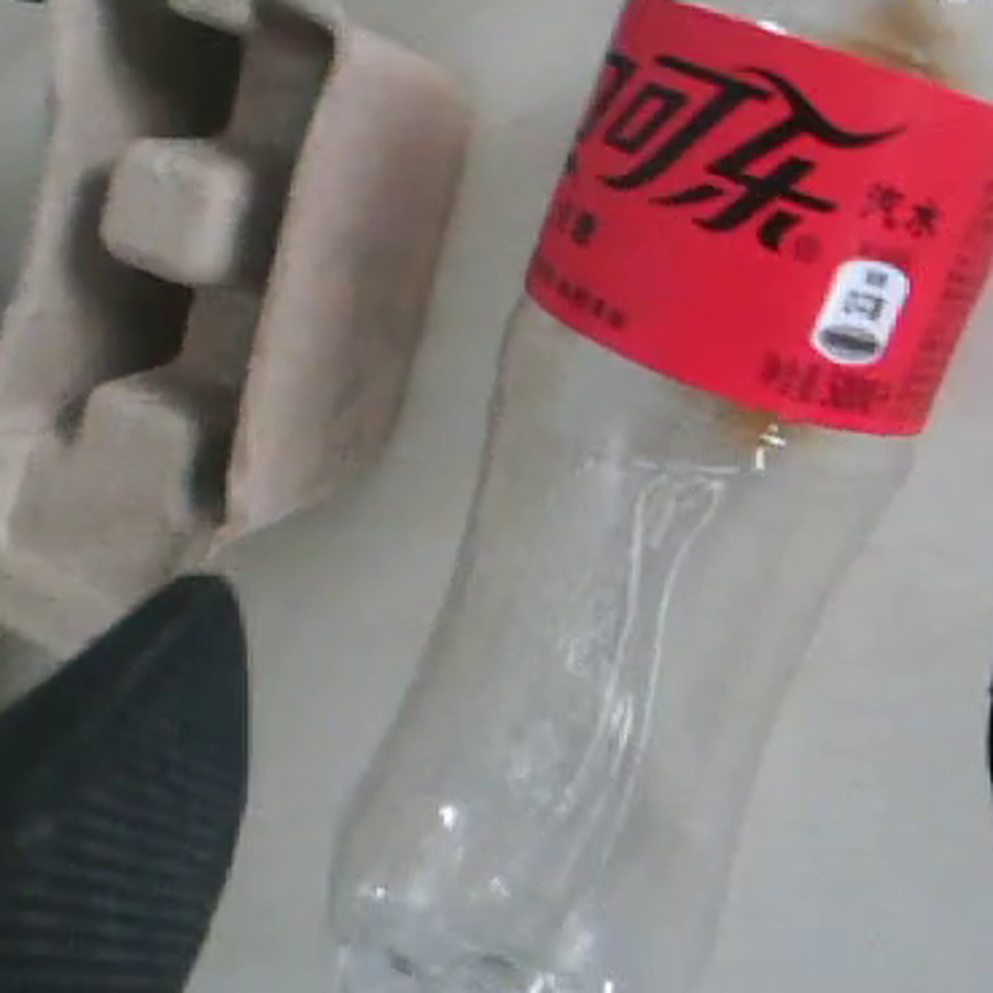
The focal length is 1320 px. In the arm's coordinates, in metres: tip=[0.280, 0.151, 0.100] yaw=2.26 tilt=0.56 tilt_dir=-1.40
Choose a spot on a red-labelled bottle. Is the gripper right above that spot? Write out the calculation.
Red-labelled bottle: at (706, 394)
Where the gripper would land: (927, 464)
Error right in the picture ≈ -0.014 m
Error up in the picture ≈ 0.017 m
Picture right, in the arm's axes = (cos(yaw), sin(yaw)) = (cos(2.26), sin(2.26)) = (-0.636, 0.772)
Picture up, in the arm's axes = (-sin(yaw), cos(yaw)) = (-0.772, -0.636)
Move = error right × picture right + error up × picture up = -0.014 × (-0.636, 0.772) + 0.017 × (-0.772, -0.636) = (-0.004, -0.022) m
New position = tip + move = (0.280, 0.151) + (-0.004, -0.022) = (0.276, 0.129) m
Distance to move = √((-0.004)² + (-0.022)²) = 0.022 m
Lined up (within 0.02 m)? 0.022 ≥ 0.02, so no
